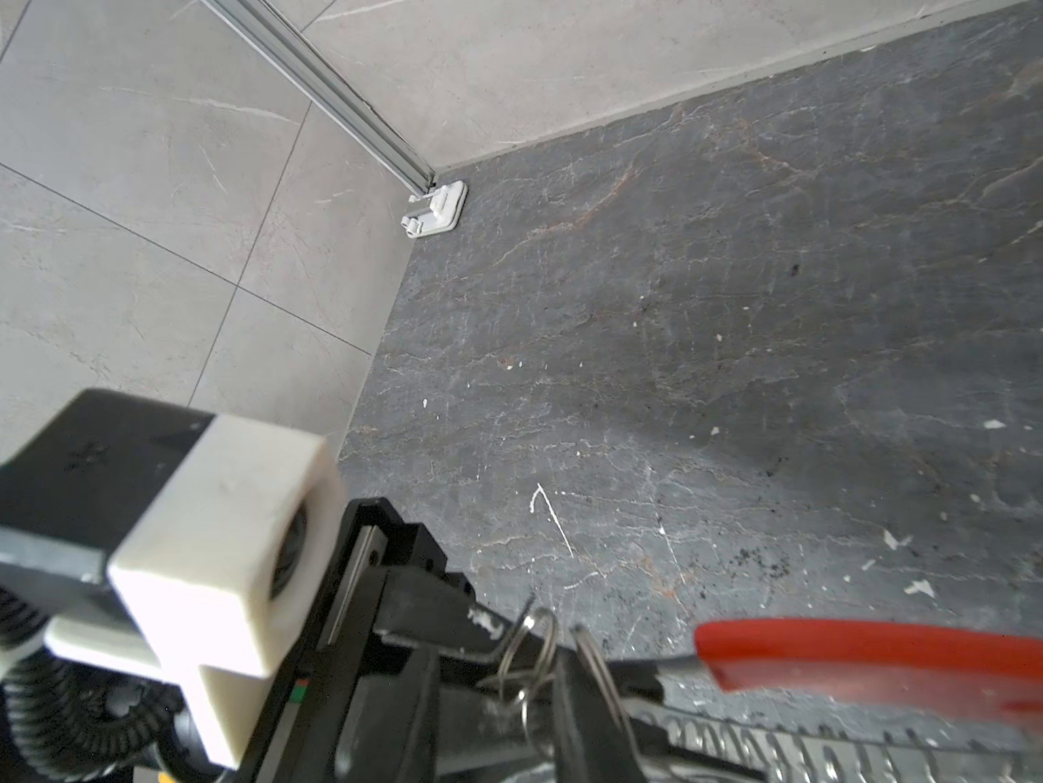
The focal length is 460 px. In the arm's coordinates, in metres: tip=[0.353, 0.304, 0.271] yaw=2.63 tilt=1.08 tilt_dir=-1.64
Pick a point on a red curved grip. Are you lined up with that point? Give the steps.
Red curved grip: at (1027, 668)
Spot straight below the gripper: (763, 658)
Error right in the image ≈ 0.081 m
Error up in the image ≈ 0.002 m
Image right, in the arm's axes = (cos(yaw), sin(yaw)) = (cos(2.63), sin(2.63)) = (-0.872, 0.490)
Image up, in the arm's axes = (-sin(yaw), cos(yaw)) = (-0.490, -0.872)
Move = error right × image right + error up × image up = 0.081 × (-0.872, 0.490) + 0.002 × (-0.490, -0.872) = (-0.072, 0.038) m
New position = tip + move = (0.353, 0.304) + (-0.072, 0.038) = (0.281, 0.342) m
Distance to move = √((-0.072)² + 0.038²) = 0.081 m
Lined up (within 0.02 m)? 0.081 ≥ 0.02, so no
